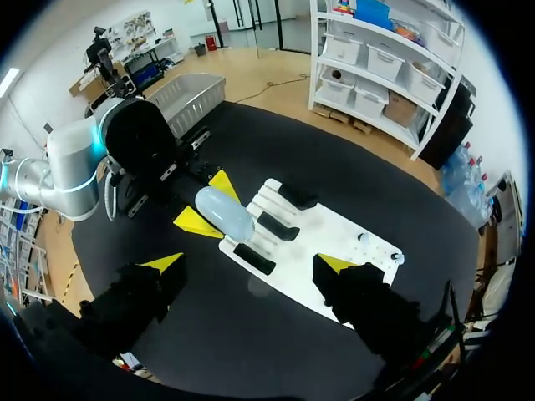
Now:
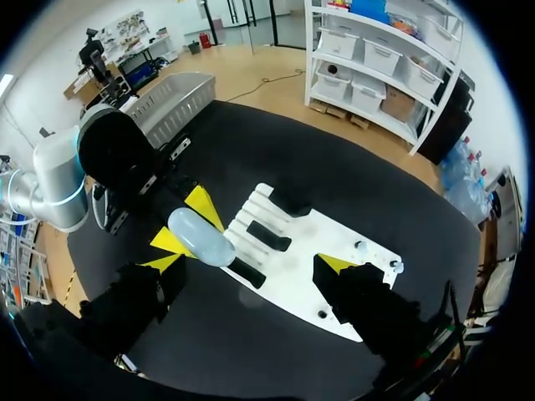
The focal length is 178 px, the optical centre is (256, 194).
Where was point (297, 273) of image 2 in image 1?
[303, 263]
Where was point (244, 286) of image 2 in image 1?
[253, 274]
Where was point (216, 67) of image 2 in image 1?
[223, 69]
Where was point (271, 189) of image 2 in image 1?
[279, 184]
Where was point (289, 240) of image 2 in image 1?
[298, 229]
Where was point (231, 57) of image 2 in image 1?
[236, 60]
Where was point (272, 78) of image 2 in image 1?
[277, 82]
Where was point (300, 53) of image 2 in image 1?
[305, 58]
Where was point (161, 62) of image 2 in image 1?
[167, 63]
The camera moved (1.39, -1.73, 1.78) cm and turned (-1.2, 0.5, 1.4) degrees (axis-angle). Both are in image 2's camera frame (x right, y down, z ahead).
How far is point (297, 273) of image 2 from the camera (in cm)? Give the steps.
Same point in image 1: (303, 263)
Lens distortion: too large to triangulate
Depth by eye ≈ 23.7 cm
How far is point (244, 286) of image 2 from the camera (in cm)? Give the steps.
Same point in image 1: (253, 274)
Lens distortion: too large to triangulate
Depth by eye ≈ 24.3 cm
